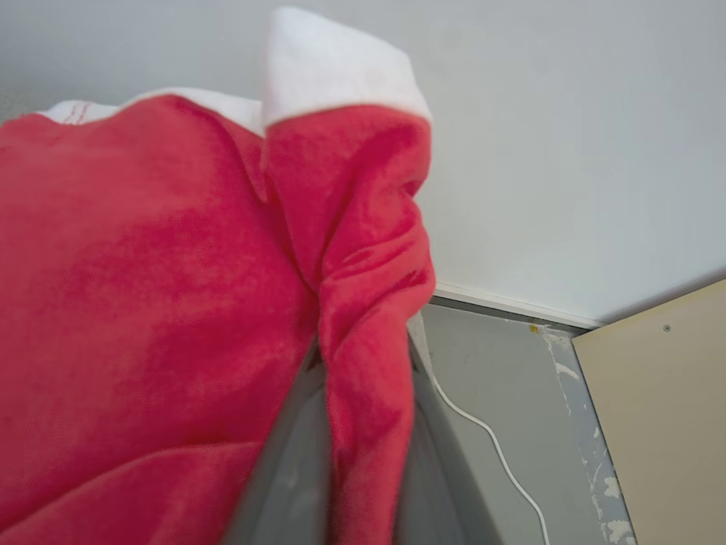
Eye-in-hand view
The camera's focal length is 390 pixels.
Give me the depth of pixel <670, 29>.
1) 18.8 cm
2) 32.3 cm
2

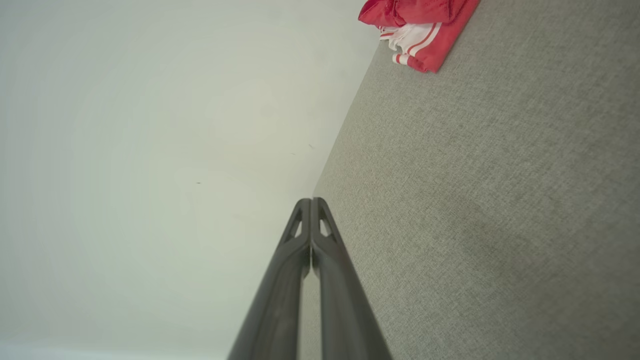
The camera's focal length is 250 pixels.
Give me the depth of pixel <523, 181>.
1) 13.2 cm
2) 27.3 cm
1

